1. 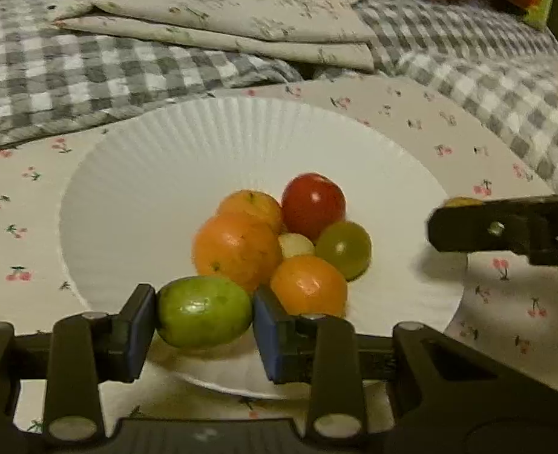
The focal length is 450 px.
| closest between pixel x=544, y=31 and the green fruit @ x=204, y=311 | the green fruit @ x=204, y=311 |
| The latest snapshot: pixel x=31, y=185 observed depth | 26.1 cm |
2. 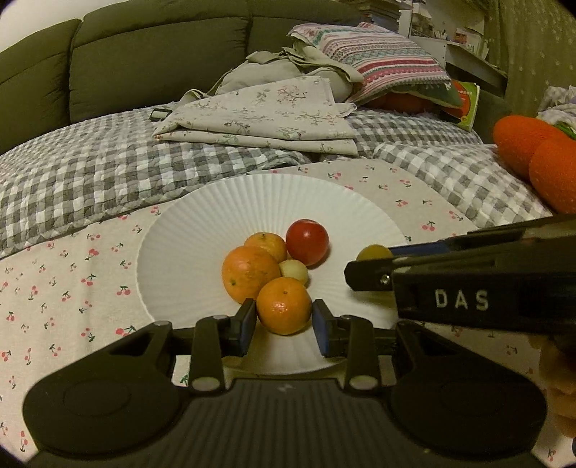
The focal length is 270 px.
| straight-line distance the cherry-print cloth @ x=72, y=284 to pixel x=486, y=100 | 96.8 cm |
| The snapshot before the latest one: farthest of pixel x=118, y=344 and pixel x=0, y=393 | pixel x=118, y=344 |
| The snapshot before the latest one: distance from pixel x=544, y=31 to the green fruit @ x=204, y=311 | 80.8 cm |
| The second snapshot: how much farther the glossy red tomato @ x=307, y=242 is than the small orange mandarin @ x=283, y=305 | 7.1 cm |
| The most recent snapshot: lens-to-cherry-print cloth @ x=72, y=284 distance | 19.8 cm |
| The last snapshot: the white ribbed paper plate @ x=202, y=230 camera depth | 23.4 cm |
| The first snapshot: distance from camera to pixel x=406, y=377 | 8.5 cm |
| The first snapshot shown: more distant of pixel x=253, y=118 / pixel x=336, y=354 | pixel x=253, y=118 |
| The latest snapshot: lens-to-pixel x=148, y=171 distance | 29.7 cm |
